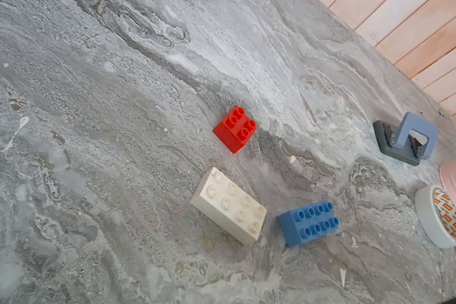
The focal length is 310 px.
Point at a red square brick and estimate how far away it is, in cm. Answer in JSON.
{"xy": [235, 128], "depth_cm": 30.1}
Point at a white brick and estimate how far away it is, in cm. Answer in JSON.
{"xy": [230, 204], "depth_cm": 26.0}
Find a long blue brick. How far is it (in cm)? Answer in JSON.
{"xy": [309, 222], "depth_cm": 30.6}
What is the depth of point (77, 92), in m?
0.25
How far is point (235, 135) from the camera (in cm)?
29.9
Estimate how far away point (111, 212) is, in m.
0.22
